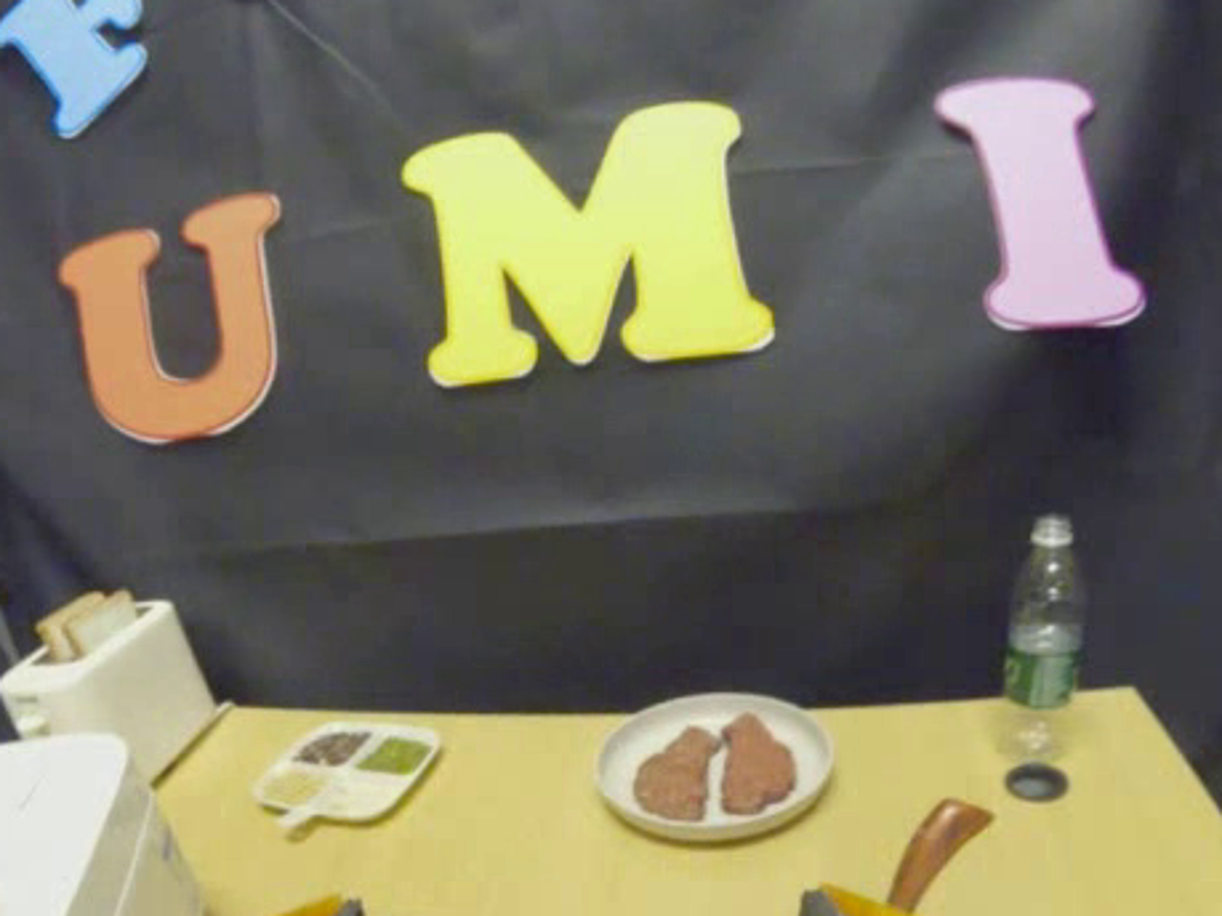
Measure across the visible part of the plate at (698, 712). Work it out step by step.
Real span ≈ 19.6 cm
Edges: (597, 768), (831, 768)
Span in pixels = 831 − 597 = 234 px
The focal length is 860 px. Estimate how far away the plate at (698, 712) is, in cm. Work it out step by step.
Distance = focal length × real span / span in pixels = 860 × 19.6 / 234 = 72.0 cm
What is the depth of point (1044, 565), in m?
0.58
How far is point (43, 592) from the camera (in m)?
1.02
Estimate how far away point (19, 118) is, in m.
0.79
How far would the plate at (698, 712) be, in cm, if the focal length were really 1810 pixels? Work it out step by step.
Distance = focal length × real span / span in pixels = 1810 × 19.6 / 234 = 151.6 cm
